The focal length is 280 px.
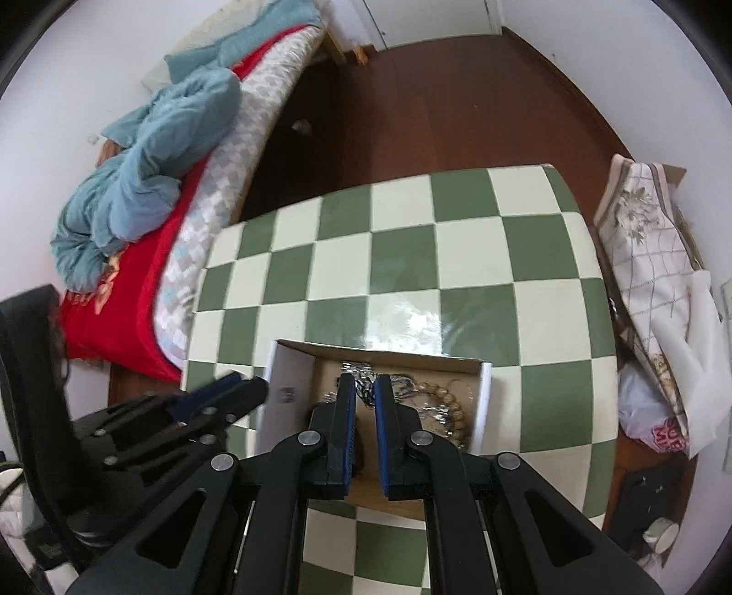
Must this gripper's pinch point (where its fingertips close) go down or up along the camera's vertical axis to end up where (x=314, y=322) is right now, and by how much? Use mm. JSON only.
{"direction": "up", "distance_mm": 24}

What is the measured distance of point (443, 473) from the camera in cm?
6.2

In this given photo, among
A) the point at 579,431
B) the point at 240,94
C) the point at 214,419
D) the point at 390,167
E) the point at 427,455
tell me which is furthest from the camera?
the point at 390,167

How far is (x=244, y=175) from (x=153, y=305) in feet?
1.214

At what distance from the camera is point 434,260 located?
289 millimetres

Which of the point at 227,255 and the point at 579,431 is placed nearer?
the point at 579,431

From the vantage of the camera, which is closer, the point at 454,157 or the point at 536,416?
the point at 536,416

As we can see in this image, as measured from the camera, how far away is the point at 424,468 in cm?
6.9

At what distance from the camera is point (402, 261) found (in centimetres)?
30.2

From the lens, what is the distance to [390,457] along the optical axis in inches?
2.86

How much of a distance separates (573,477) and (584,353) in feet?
0.390

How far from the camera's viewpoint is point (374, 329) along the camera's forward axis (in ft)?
0.954

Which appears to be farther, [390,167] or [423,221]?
[390,167]

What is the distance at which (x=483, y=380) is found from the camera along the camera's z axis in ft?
0.566

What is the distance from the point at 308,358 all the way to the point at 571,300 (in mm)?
277

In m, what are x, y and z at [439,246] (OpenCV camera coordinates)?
(0.081, -0.070, 0.291)

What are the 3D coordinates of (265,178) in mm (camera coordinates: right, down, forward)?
(-485, -648, 1214)

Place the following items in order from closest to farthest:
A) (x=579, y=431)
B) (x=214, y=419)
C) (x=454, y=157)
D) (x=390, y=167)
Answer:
(x=214, y=419), (x=579, y=431), (x=454, y=157), (x=390, y=167)

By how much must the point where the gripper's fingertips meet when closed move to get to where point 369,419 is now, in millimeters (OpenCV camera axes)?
(4, 69, 134)

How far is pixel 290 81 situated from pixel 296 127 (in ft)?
1.605

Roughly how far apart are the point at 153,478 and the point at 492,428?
25.0 centimetres

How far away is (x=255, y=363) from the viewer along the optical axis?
13.20 inches

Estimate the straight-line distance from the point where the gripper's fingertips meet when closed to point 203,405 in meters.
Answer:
0.092

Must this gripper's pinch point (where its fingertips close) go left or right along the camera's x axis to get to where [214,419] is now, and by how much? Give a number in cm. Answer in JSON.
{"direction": "left", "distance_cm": 7.6}

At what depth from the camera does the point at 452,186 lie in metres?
0.308

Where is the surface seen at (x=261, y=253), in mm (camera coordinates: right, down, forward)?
(-151, -85, 391)

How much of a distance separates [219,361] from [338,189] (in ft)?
2.787
